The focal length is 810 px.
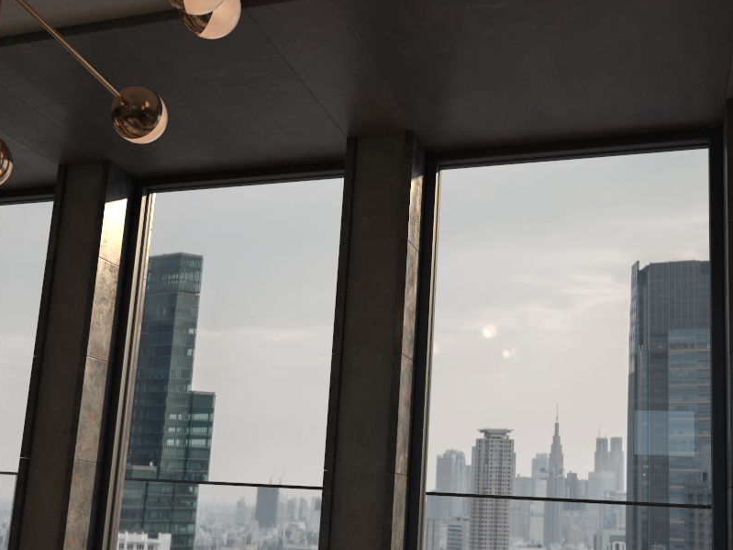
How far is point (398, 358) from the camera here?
407 centimetres

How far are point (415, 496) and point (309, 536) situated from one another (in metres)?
0.64

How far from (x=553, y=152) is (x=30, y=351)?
345cm

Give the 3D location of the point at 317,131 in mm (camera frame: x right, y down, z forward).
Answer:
(-260, -761, 4507)

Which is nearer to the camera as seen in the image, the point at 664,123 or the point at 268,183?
the point at 664,123

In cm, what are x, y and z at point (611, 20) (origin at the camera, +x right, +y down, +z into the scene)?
(99, -101, 339)

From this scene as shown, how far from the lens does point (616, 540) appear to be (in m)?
3.73

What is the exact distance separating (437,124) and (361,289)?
37.0 inches

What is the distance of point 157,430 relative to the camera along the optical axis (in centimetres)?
476

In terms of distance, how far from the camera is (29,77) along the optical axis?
418 cm

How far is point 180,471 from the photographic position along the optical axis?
4.63m

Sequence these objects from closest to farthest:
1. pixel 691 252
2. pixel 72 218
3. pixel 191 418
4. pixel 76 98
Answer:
1. pixel 691 252
2. pixel 76 98
3. pixel 191 418
4. pixel 72 218

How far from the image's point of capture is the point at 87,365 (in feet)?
15.5

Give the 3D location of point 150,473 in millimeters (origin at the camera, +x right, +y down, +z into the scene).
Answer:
(-1268, 1160, 4691)

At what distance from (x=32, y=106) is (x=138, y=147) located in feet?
1.98

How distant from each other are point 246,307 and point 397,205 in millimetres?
1125

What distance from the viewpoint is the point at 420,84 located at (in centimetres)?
396

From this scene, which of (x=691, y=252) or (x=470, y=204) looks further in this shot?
(x=470, y=204)

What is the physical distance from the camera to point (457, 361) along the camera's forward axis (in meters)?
4.26

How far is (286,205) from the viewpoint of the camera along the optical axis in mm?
4902

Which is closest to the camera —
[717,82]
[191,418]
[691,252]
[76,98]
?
[717,82]

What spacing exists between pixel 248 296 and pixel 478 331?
1.41 m

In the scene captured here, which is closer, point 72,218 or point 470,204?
point 470,204
